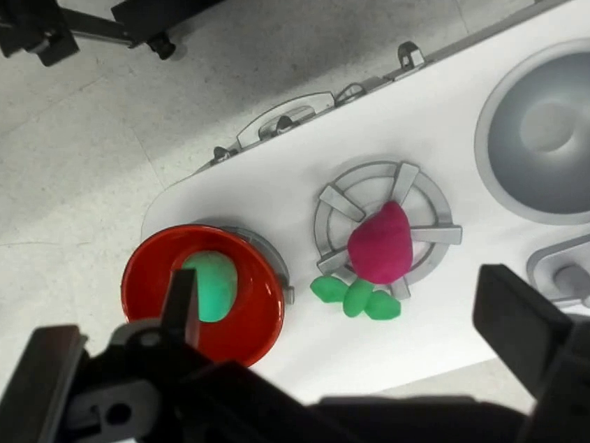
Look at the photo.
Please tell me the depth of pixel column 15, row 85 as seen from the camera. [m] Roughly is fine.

It's about 0.99 m away.

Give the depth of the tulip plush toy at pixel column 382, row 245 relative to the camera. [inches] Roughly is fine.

It's about 18 in away.

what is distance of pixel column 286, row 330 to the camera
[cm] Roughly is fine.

It's roughly 56 cm from the lens.

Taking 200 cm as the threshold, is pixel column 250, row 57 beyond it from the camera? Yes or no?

no

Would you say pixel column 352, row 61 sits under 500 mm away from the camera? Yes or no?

no

